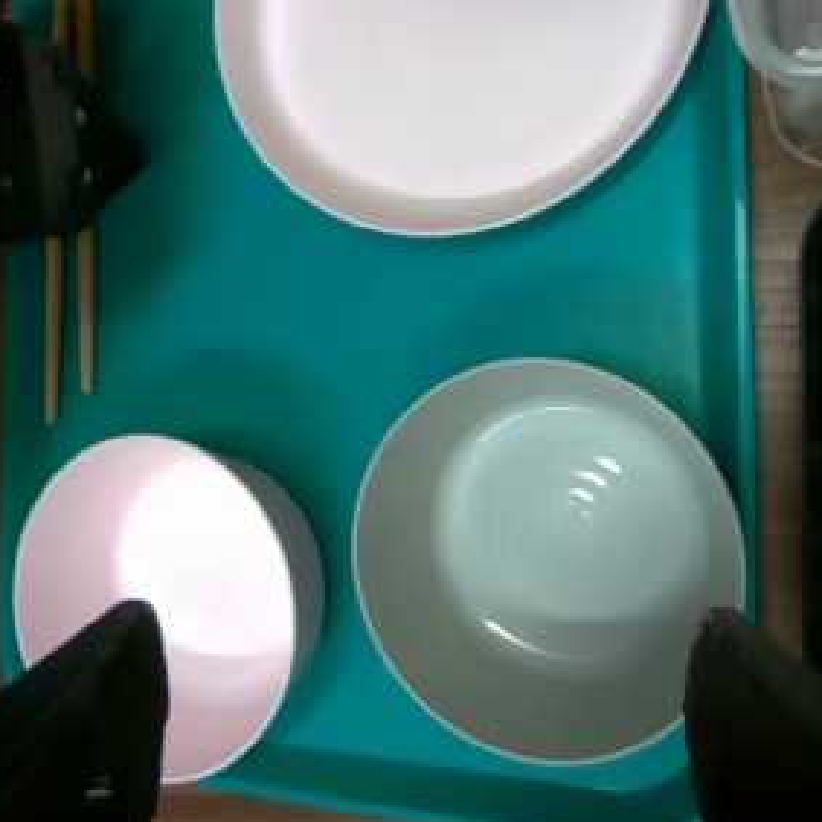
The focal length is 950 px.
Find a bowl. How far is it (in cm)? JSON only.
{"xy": [550, 550], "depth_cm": 32.0}
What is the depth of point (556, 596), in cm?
32.0
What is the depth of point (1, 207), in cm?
30.0
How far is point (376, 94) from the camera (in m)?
0.358
